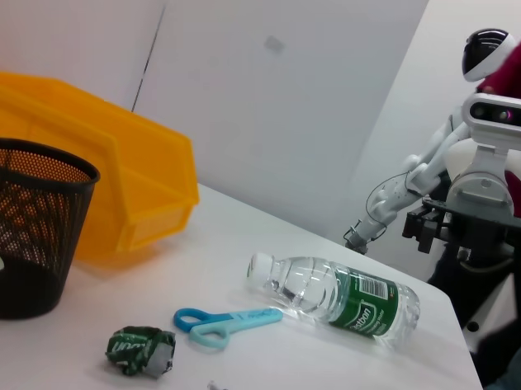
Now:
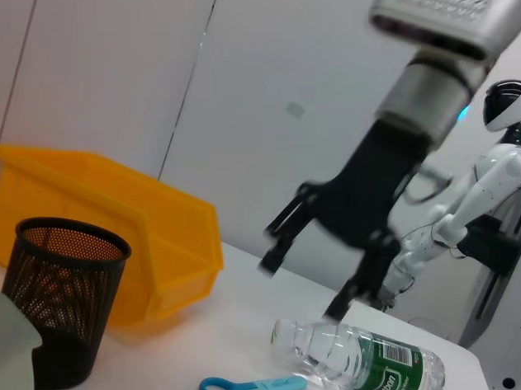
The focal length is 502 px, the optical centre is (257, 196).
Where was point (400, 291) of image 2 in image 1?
[372, 239]
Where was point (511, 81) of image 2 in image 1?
[491, 30]
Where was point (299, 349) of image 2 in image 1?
[275, 282]
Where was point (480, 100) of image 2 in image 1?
[461, 50]
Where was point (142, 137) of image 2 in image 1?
[112, 68]
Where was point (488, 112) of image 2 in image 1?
[467, 61]
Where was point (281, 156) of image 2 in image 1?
[260, 94]
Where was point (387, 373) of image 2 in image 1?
[363, 306]
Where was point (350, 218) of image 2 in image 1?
moved
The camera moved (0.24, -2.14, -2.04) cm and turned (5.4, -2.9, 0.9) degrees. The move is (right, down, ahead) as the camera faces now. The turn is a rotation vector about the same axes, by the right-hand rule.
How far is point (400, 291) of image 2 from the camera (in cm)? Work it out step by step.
Match in image 1: (372, 239)
Lens distortion: small
Without the rotation = (372, 239) rotated by (-5.4, 2.9, -0.9) degrees = (402, 286)
Shift in y = 286 − 291 = -5 px, too small to triangulate
Depth by eye ≈ 202.6 cm
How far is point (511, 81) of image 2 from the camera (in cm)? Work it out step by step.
Match in image 1: (491, 30)
Lens distortion: small
Without the rotation = (491, 30) rotated by (-5.4, 2.9, -0.9) degrees = (514, 74)
Shift in y = 74 − 81 = -7 px, too small to triangulate
Depth by eye ≈ 197.0 cm
